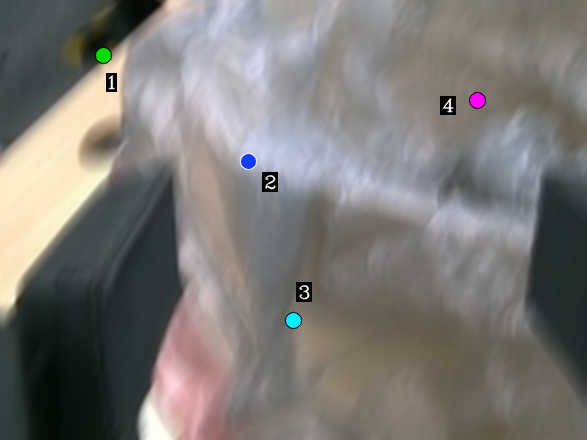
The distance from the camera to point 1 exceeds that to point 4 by 156.1cm.
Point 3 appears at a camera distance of 14.2cm.
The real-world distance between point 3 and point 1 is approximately 182.7cm.
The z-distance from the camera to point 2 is 12.9cm.
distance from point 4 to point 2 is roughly 16.0cm
